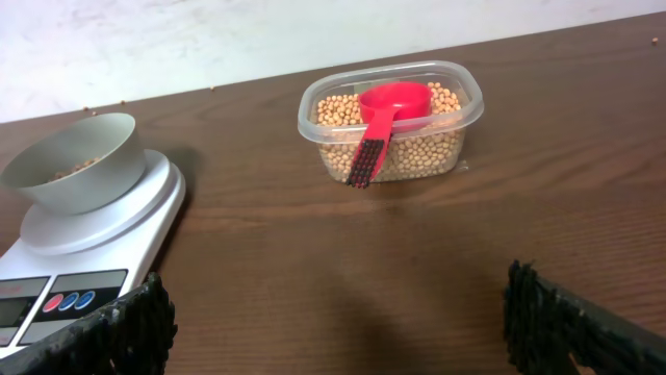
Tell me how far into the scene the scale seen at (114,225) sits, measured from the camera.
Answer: 11.6 inches
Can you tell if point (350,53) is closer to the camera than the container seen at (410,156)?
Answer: No
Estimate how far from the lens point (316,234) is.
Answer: 11.5 inches
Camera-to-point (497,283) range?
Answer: 9.0 inches
